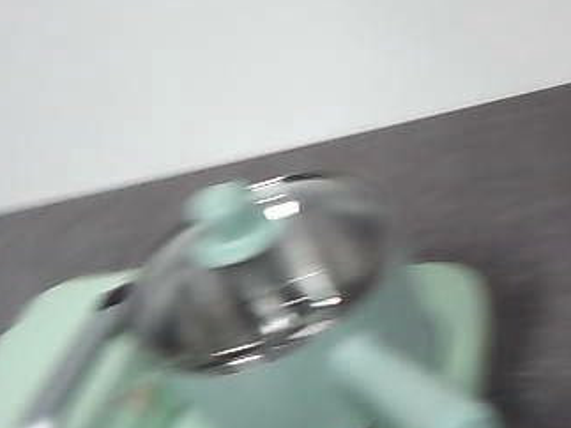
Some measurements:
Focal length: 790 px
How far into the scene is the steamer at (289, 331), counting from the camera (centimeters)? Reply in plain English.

The distance between the lens and the steamer at (289, 331) is 36.2 centimeters.

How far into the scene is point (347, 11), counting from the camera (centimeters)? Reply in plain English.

The distance between the lens and point (347, 11) is 77.3 centimeters.

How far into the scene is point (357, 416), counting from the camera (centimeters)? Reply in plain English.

The distance between the lens and point (357, 416) is 39.0 centimeters.

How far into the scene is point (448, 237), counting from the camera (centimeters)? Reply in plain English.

The distance between the lens and point (448, 237) is 62.1 centimeters.

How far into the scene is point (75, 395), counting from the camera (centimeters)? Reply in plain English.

The distance between the lens and point (75, 395) is 44.3 centimeters.

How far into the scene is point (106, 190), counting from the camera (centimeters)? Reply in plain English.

The distance between the lens and point (106, 190) is 98.0 centimeters.

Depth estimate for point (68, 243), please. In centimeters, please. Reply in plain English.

Seen from the camera, point (68, 243) lies at a depth of 89.7 centimeters.

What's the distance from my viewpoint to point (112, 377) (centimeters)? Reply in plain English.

From where the picture was taken, point (112, 377) is about 46.7 centimeters away.

